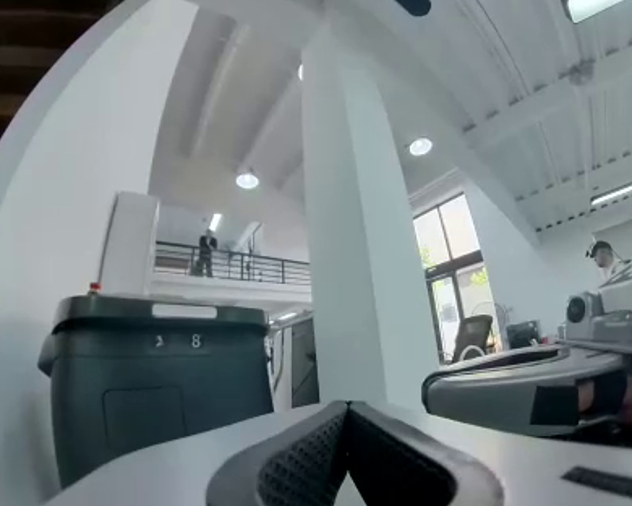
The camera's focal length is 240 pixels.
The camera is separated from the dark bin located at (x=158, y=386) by 41.7 cm.
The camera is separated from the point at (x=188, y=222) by 573.6 cm.
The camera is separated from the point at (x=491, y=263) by 439.5 cm.
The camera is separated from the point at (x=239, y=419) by 50.0 cm.
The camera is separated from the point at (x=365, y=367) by 45.0 cm.
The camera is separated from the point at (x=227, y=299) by 530.8 cm.
